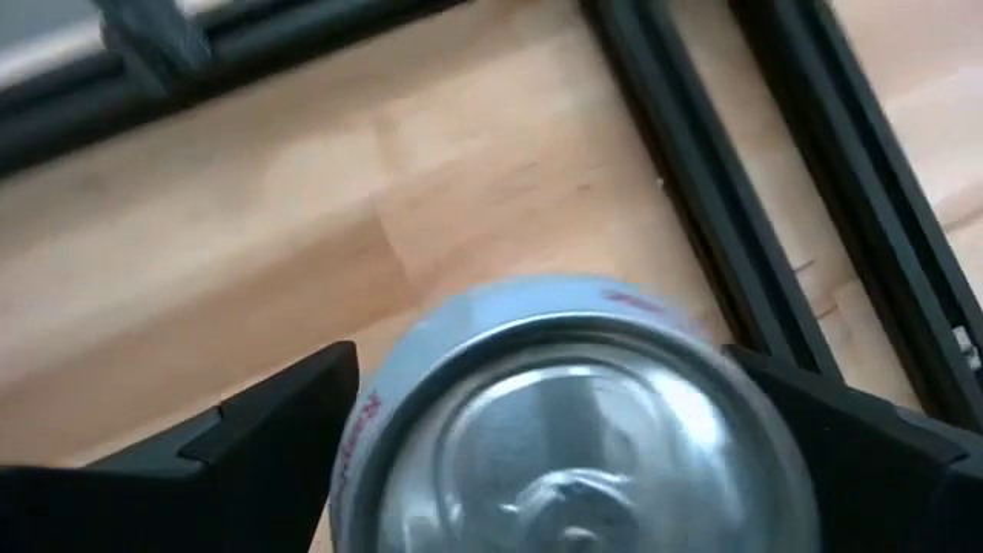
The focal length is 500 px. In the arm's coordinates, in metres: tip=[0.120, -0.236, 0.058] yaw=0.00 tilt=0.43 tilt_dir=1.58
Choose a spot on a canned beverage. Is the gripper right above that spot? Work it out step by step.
Canned beverage: pixel (561, 429)
Spot straight below the gripper: (549, 360)
Offset right in the image ≈ -0.003 m
Offset up in the image ≈ -0.006 m
Image right, in the arm's axes = (cos(yaw), sin(yaw)) = (cos(0.00), sin(0.00)) = (1.000, 0.000)
Image up, in the arm's axes = (-sin(yaw), cos(yaw)) = (0.000, 1.000)
Move = offset right × image right + offset up × image up = -0.003 × (1.000, 0.000) + (-0.006) × (0.000, 1.000) = (-0.003, -0.006) m
Goal = tip + move = (0.120, -0.236) + (-0.003, -0.006) = (0.117, -0.242) m
Distance to move = √((-0.003)² + (-0.006)²) = 0.007 m
Lined up (within 0.02 m)? 0.007 < 0.02, so yes
